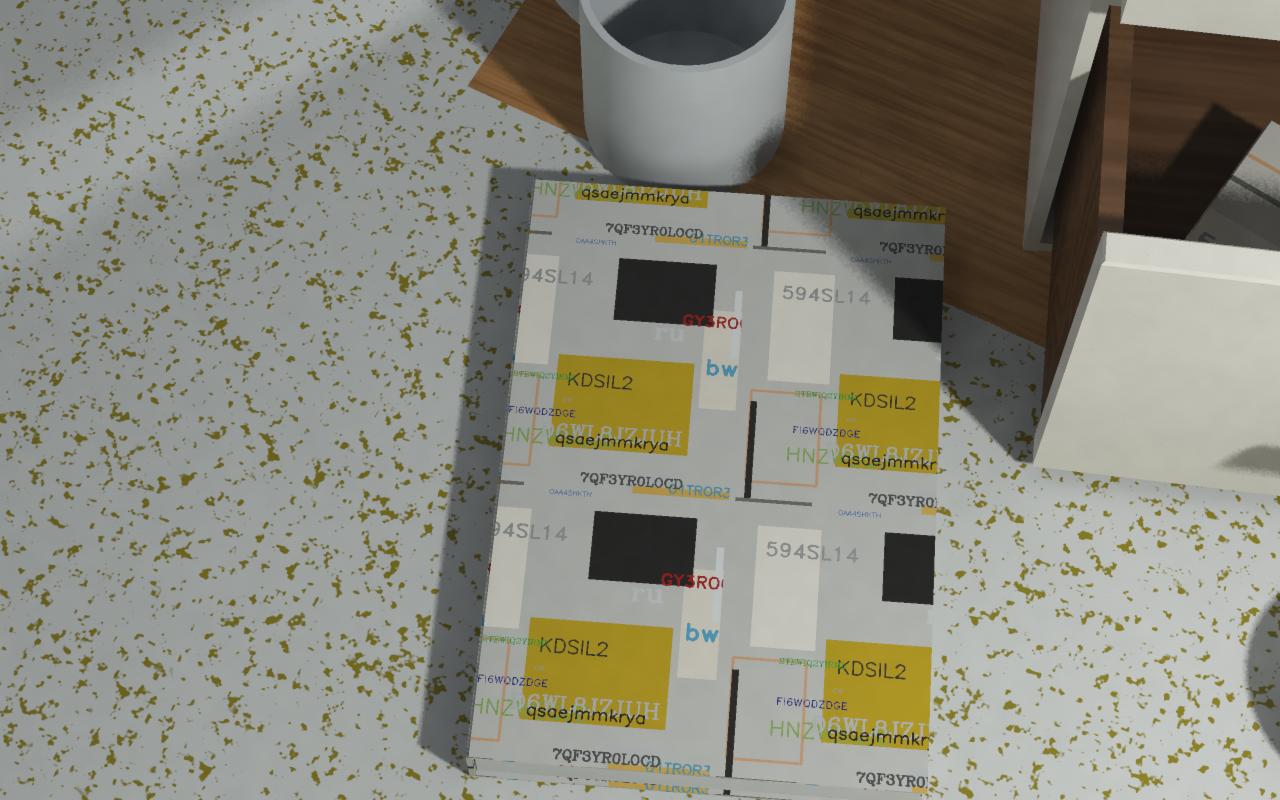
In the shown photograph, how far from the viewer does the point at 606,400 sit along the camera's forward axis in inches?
34.28

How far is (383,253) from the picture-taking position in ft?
3.025

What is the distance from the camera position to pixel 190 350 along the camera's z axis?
0.904 m

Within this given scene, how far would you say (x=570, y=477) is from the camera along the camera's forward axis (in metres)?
0.858

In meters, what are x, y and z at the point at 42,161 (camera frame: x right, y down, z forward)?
(-0.231, -0.092, 0.940)

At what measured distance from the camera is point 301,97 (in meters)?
0.952

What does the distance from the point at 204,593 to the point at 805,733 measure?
0.219 m

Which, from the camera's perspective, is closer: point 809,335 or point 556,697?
point 556,697

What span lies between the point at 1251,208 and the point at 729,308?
19.3cm

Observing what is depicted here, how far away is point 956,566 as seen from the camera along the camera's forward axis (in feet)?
2.840

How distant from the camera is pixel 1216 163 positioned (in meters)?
0.927

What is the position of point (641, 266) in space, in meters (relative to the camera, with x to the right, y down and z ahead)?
(0.001, -0.049, 0.894)

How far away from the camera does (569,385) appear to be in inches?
34.39

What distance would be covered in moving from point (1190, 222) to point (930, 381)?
0.127 meters

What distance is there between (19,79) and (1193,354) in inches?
18.47

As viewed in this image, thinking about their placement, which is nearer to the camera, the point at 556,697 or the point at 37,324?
the point at 556,697
